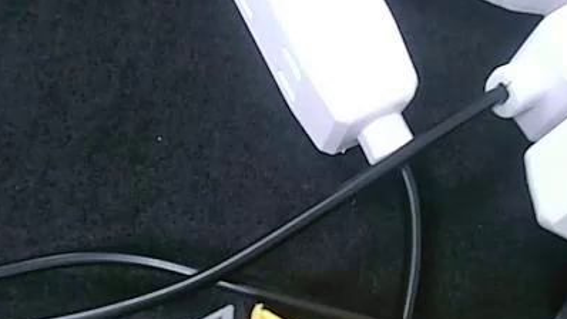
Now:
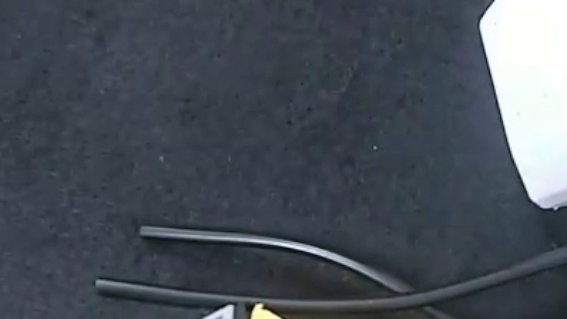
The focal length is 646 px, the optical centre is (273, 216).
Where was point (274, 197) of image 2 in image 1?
[71, 213]
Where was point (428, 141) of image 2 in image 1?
[210, 119]
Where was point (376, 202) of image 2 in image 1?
[174, 192]
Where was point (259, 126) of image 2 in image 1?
[40, 147]
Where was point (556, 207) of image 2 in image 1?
[342, 150]
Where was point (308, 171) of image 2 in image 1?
[99, 179]
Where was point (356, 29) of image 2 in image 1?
[115, 27]
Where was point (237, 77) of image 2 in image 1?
[6, 105]
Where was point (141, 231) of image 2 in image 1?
out of view
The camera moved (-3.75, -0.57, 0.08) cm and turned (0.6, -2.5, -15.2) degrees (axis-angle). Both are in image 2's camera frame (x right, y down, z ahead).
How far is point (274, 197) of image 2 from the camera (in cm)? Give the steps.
Same point in image 1: (71, 213)
Lens distortion: small
Without the rotation = (71, 213) rotated by (-0.6, 2.5, 15.2) degrees = (108, 171)
Shift in x = 108 - 274 = -166 px
Pixels from centre = 108 - 273 = -165 px
Depth = (focal length * move right - pixels from centre * move ahead) / shift = (646 * (-3.75) - (-165) * 0.08) / (-166) = (-2422.5 - (-13.2)) / (-166) = -2409.3 / (-166) = 14.5 cm
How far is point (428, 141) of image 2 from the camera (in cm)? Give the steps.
Same point in image 1: (210, 119)
Lens distortion: small
Without the rotation = (210, 119) rotated by (-0.6, 2.5, 15.2) degrees = (265, 117)
Shift in x = 265 - 428 = -163 px
Pixels from centre = 265 - 273 = -8 px
Depth = (focal length * move right - pixels from centre * move ahead) / shift = (646 * (-3.75) - (-8) * 0.08) / (-163) = (-2422.5 - (-0.64)) / (-163) = -2421.86 / (-163) = 14.9 cm
